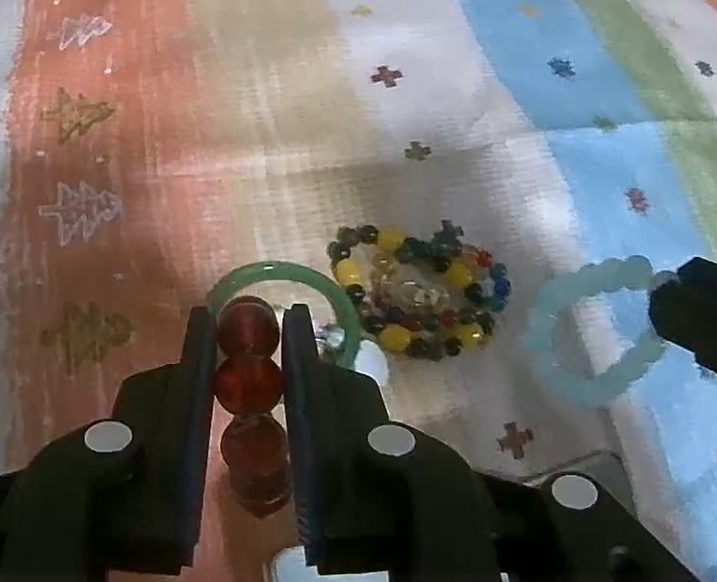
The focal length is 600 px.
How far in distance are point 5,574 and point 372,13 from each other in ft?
1.31

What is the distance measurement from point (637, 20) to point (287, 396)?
512mm

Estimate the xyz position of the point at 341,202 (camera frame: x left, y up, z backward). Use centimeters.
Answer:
(0.9, 4.7, -31.6)

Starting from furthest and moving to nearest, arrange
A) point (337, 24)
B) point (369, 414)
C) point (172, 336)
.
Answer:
1. point (337, 24)
2. point (172, 336)
3. point (369, 414)

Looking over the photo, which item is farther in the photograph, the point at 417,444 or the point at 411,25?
the point at 411,25

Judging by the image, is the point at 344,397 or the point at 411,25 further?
the point at 411,25

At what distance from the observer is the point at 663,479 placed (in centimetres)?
28.7

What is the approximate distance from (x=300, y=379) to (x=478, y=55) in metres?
0.35

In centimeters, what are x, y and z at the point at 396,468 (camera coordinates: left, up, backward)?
(-0.6, -2.4, -7.9)

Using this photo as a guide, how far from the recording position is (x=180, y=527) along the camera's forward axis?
7.0 centimetres

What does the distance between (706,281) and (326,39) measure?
287mm

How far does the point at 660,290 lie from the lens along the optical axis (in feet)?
0.54

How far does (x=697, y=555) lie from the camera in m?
0.27

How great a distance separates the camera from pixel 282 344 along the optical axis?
11.6 centimetres

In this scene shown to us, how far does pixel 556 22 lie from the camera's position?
0.42 metres

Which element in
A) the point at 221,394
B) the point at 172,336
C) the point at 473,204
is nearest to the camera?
the point at 221,394

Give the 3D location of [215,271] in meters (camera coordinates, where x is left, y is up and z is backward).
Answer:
(0.069, 0.009, -0.284)

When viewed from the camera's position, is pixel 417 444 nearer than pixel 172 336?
Yes

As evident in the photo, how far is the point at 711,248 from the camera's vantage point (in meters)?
0.37

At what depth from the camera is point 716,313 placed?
0.481 ft

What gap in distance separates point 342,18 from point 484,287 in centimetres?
20.4

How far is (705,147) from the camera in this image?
1.335ft

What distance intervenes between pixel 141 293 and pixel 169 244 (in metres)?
0.03
